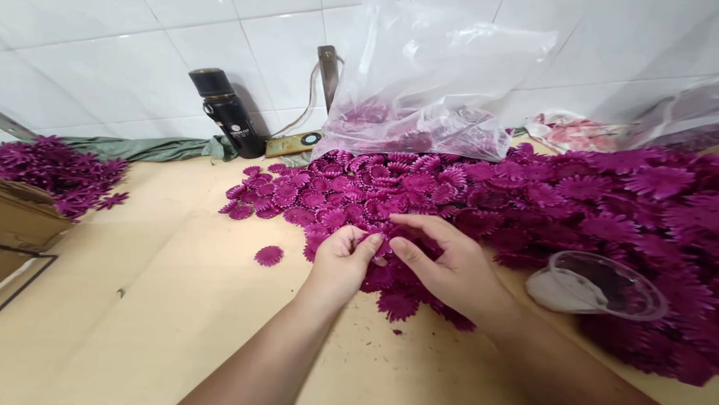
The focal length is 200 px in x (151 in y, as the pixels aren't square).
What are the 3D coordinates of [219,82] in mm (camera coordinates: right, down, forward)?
(-268, -304, 335)

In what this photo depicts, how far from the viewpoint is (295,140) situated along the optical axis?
497 mm

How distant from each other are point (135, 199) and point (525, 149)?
2.561ft

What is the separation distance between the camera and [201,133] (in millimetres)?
516

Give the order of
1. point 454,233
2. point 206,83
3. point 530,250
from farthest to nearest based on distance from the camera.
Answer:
1. point 206,83
2. point 530,250
3. point 454,233

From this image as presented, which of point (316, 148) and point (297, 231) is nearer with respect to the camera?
point (297, 231)

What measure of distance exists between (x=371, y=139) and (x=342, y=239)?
0.236 meters

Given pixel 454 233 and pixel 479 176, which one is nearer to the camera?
pixel 454 233

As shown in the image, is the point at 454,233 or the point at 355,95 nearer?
the point at 454,233

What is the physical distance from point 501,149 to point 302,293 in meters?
0.366

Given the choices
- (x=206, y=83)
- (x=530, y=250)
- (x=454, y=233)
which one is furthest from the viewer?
(x=206, y=83)

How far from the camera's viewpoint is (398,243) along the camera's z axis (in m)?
0.176

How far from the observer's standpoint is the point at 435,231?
192 millimetres

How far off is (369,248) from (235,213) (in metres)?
0.274

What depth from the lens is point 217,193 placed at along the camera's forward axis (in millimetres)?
399

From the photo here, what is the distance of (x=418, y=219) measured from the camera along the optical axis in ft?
0.685

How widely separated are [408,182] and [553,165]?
0.186 meters

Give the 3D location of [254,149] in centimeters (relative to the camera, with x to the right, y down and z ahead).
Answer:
(-27.0, -18.0, 47.3)

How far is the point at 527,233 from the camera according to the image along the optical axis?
10.67 inches

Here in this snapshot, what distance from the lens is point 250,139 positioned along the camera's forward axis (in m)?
0.446

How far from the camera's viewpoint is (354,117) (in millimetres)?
360

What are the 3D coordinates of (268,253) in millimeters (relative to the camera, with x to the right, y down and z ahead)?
(-132, 97, 280)

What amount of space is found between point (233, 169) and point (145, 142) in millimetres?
309
